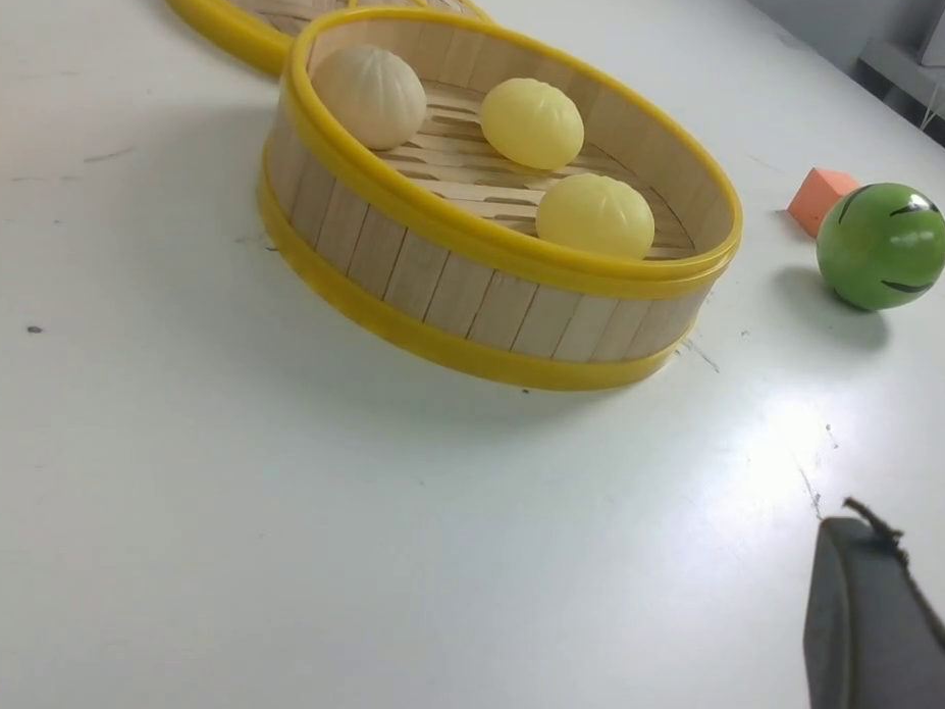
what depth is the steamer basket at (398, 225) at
Approx. 35.3 centimeters
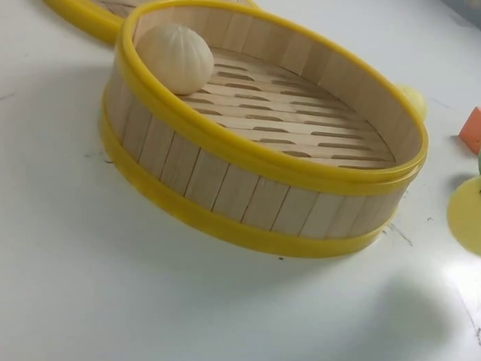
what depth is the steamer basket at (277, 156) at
Approx. 34.8 centimeters
